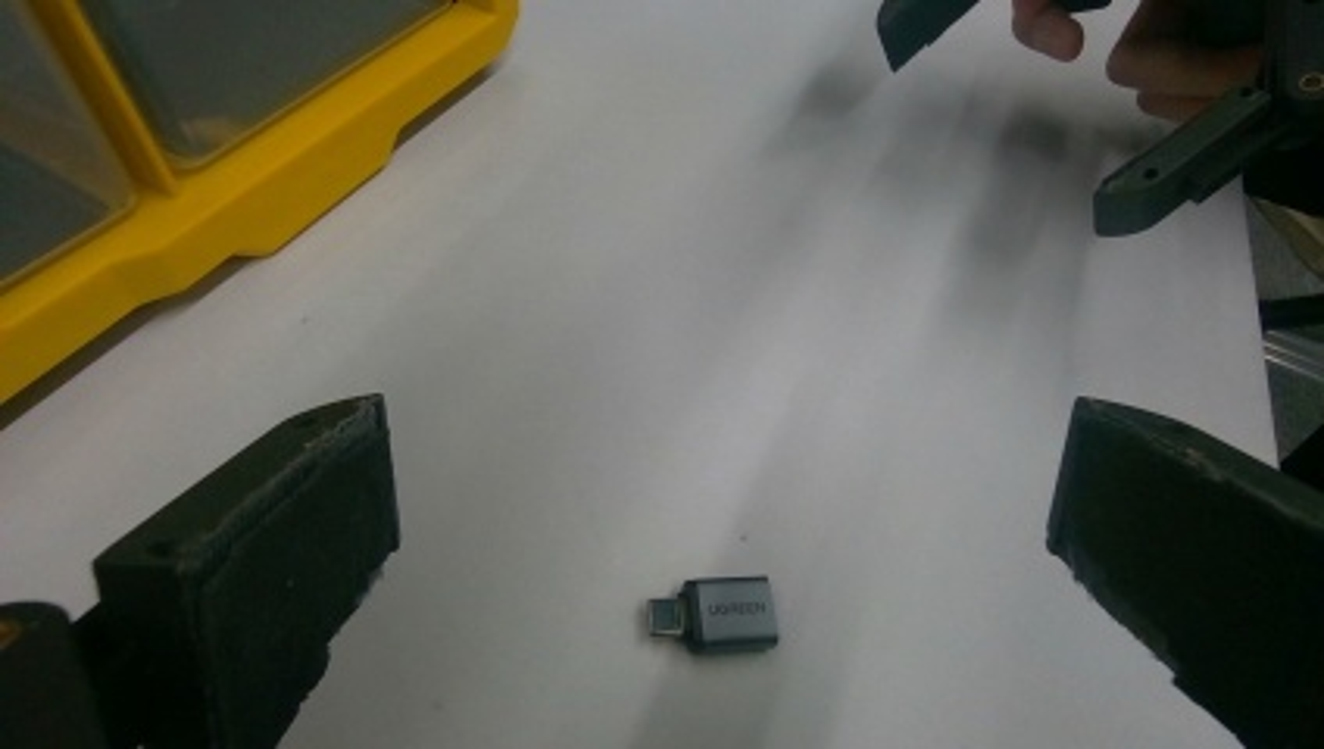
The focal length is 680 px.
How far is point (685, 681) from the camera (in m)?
0.142
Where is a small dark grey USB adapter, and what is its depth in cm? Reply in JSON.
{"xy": [719, 616], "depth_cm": 14.3}
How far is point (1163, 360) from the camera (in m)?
0.218
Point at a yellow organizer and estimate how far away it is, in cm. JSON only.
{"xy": [195, 185], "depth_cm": 16.6}
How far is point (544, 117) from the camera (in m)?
0.246
